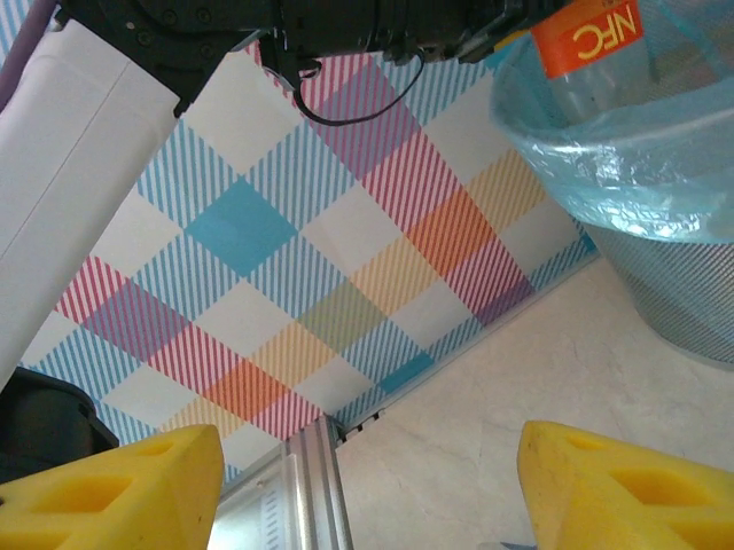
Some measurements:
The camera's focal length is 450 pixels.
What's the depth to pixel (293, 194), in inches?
Approximately 19.0 in.

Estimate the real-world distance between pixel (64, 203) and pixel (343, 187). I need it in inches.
Approximately 12.8 in.

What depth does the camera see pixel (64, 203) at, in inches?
Approximately 7.5 in.

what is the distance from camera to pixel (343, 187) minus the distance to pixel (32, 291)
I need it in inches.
Approximately 11.6 in.

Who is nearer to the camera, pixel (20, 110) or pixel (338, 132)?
Pixel (20, 110).

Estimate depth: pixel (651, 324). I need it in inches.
Approximately 16.5 in.

